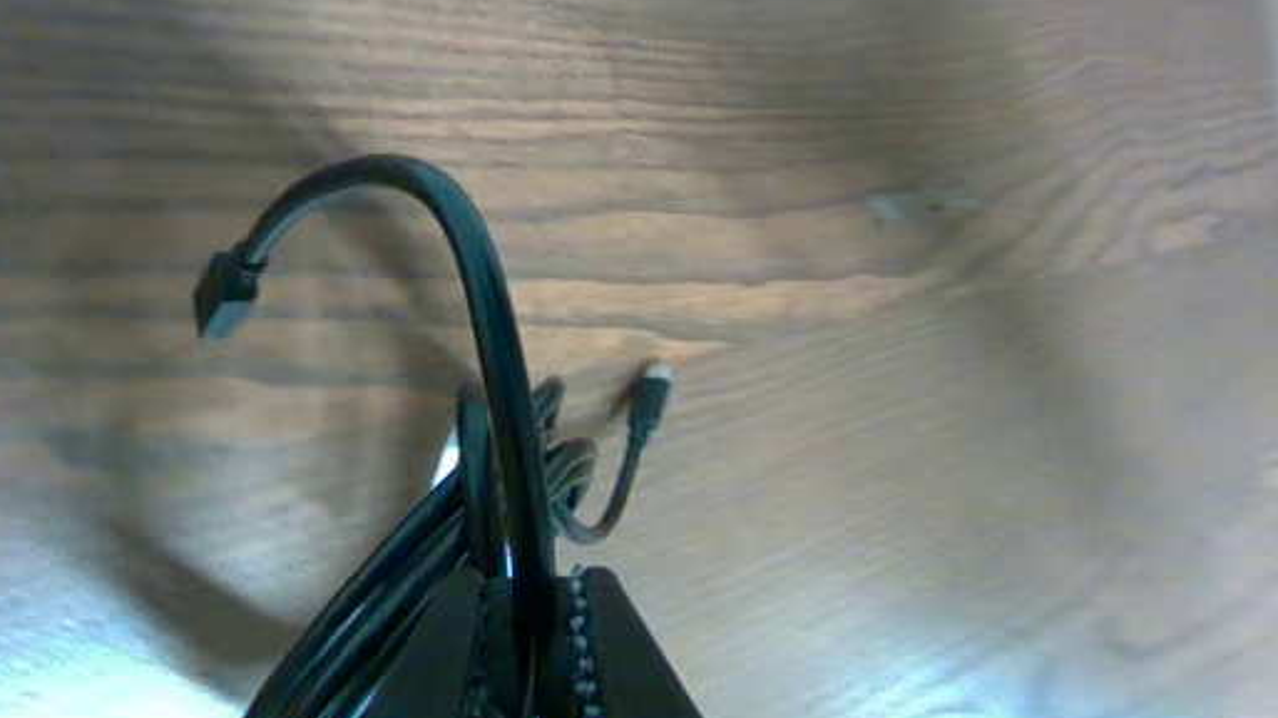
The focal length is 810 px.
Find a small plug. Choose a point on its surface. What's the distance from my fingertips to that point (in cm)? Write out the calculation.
Where the fingertips would meet: pixel (525, 614), depth ≈ 9.5 cm
Small plug: pixel (225, 291), depth ≈ 19.5 cm
Forward = object depth - fingertip depth = 19.5 - 9.5 = 10.0 cm
Right of the fingertips ≈ -7.3 cm
Down from the fingertips ≈ -4.3 cm
Straight-line distance = √(forward² + right² + down²) = √(10.0² + (-7.3)² + (-4.3)²) = 13.1 cm
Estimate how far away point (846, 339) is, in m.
0.331
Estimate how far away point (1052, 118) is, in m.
0.444
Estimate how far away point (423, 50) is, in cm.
24.0
